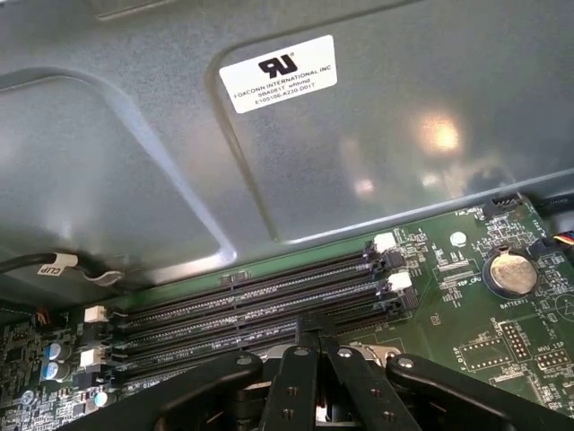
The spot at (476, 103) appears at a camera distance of 4.8 inches.
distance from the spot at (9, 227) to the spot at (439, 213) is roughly 7.6 inches
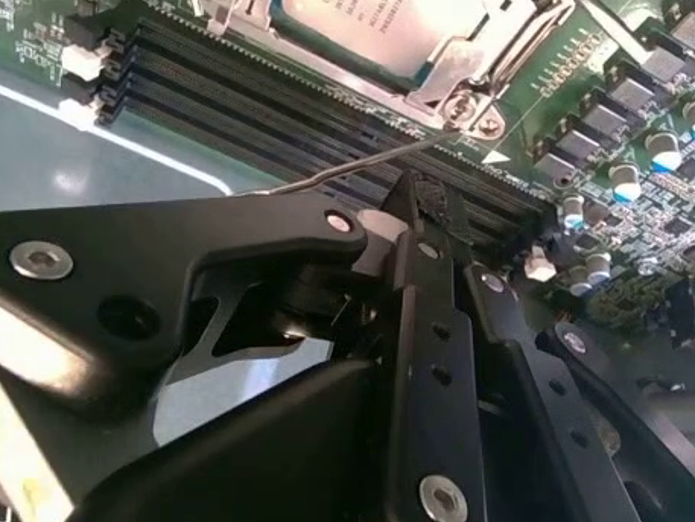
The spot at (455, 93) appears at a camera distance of 6.2 inches.
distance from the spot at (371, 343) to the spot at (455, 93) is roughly 3.3 inches
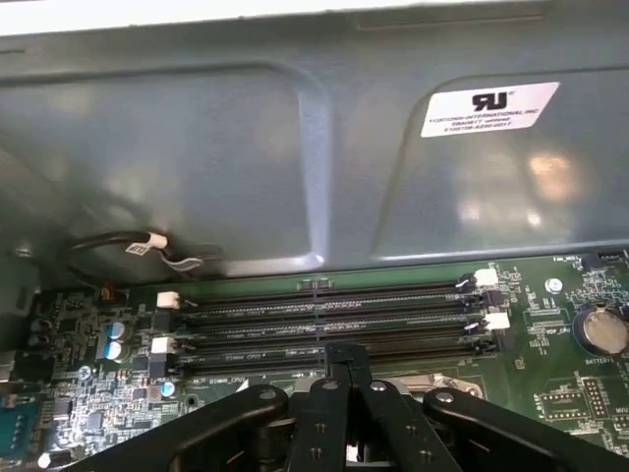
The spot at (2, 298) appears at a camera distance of 5.7 inches.
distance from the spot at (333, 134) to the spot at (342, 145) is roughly 0.2 inches
